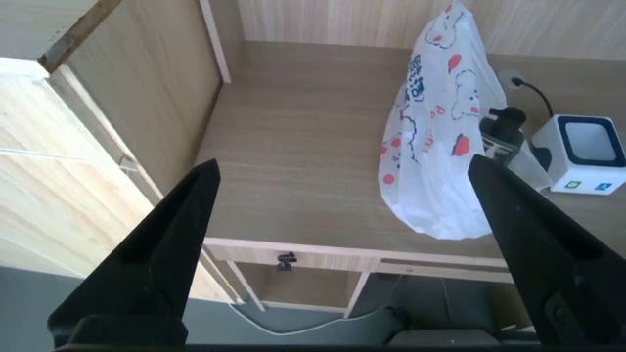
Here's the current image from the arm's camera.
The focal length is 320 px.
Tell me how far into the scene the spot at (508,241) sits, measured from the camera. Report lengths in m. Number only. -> 0.105
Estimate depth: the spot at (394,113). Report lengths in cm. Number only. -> 55.4
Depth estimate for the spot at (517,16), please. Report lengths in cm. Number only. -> 63.5
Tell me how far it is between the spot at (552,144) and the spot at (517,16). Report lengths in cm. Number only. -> 29.2
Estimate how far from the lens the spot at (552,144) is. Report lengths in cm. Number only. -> 51.6
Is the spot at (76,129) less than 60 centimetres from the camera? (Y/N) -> Y
